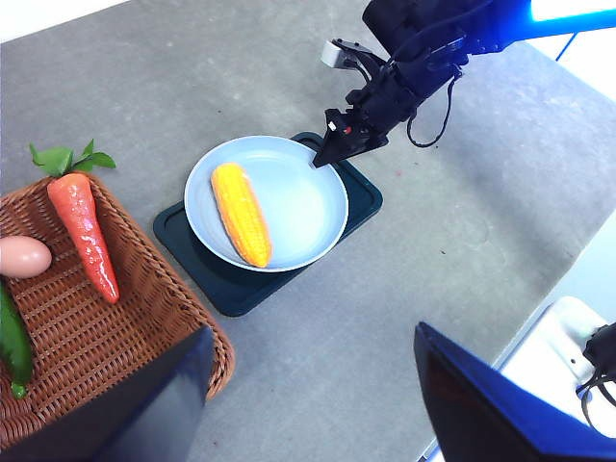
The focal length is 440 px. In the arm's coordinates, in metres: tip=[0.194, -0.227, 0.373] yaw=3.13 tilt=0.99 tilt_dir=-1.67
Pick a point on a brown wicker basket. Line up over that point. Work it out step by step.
Brown wicker basket: pixel (88, 337)
Spot straight below the gripper: below the picture
Gap right in the picture ≈ -0.191 m
Gap up in the picture ≈ 0.129 m
Picture right, in the arm's axes = (cos(yaw), sin(yaw)) = (cos(3.13), sin(3.13)) = (-1.000, 0.012)
Picture up, in the arm's axes = (-sin(yaw), cos(yaw)) = (-0.012, -1.000)
Move = gap right × picture right + gap up × picture up = -0.191 × (-1.000, 0.012) + 0.129 × (-0.012, -1.000) = (0.189, -0.131) m
New position = tip + move = (0.194, -0.227) + (0.189, -0.131) = (0.383, -0.358) m
Length of the move = √(0.189² + (-0.131)²) = 0.230 m
Lined up already (within 0.02 m)? 0.230 ≥ 0.02, so no
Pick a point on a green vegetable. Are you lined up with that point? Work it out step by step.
Green vegetable: pixel (12, 347)
Spot straight below the gripper: below the picture
Gap right in the picture ≈ -0.244 m
Gap up in the picture ≈ 0.105 m
Picture right, in the arm's axes = (cos(yaw), sin(yaw)) = (cos(3.13), sin(3.13)) = (-1.000, 0.012)
Picture up, in the arm's axes = (-sin(yaw), cos(yaw)) = (-0.012, -1.000)
Move = gap right × picture right + gap up × picture up = -0.244 × (-1.000, 0.012) + 0.105 × (-0.012, -1.000) = (0.243, -0.108) m
New position = tip + move = (0.194, -0.227) + (0.243, -0.108) = (0.437, -0.335) m
Length of the move = √(0.243² + (-0.108)²) = 0.266 m
Lined up (within 0.02 m)? 0.266 ≥ 0.02, so no
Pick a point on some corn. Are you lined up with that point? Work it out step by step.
Corn: pixel (242, 215)
Spot straight below the gripper: below the picture
Gap right in the picture ≈ -0.049 m
Gap up in the picture ≈ 0.273 m
Picture right, in the arm's axes = (cos(yaw), sin(yaw)) = (cos(3.13), sin(3.13)) = (-1.000, 0.012)
Picture up, in the arm's axes = (-sin(yaw), cos(yaw)) = (-0.012, -1.000)
Move = gap right × picture right + gap up × picture up = -0.049 × (-1.000, 0.012) + 0.273 × (-0.012, -1.000) = (0.046, -0.274) m
New position = tip + move = (0.194, -0.227) + (0.046, -0.274) = (0.240, -0.501) m
Length of the move = √(0.046² + (-0.274)²) = 0.278 m
Lined up (within 0.02 m)? 0.278 ≥ 0.02, so no
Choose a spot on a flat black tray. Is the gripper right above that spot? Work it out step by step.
Flat black tray: pixel (217, 290)
Spot straight below the gripper: below the picture
Gap right in the picture ≈ -0.071 m
Gap up in the picture ≈ 0.193 m
Picture right, in the arm's axes = (cos(yaw), sin(yaw)) = (cos(3.13), sin(3.13)) = (-1.000, 0.012)
Picture up, in the arm's axes = (-sin(yaw), cos(yaw)) = (-0.012, -1.000)
Move = gap right × picture right + gap up × picture up = -0.071 × (-1.000, 0.012) + 0.193 × (-0.012, -1.000) = (0.069, -0.194) m
New position = tip + move = (0.194, -0.227) + (0.069, -0.194) = (0.263, -0.421) m
Length of the move = √(0.069² + (-0.194)²) = 0.206 m
Lined up (within 0.02 m)? 0.206 ≥ 0.02, so no
